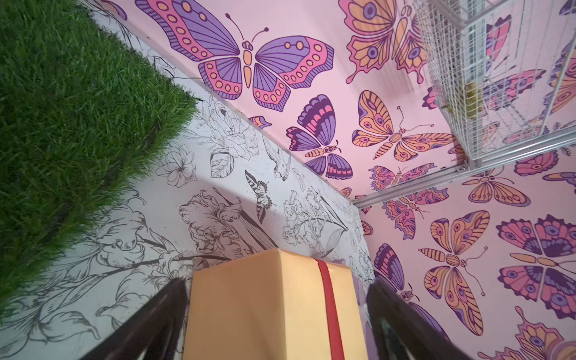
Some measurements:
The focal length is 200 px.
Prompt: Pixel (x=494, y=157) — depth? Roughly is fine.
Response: about 63 cm

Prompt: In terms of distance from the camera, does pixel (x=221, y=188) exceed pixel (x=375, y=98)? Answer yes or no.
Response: no

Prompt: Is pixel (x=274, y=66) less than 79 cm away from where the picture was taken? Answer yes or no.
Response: yes

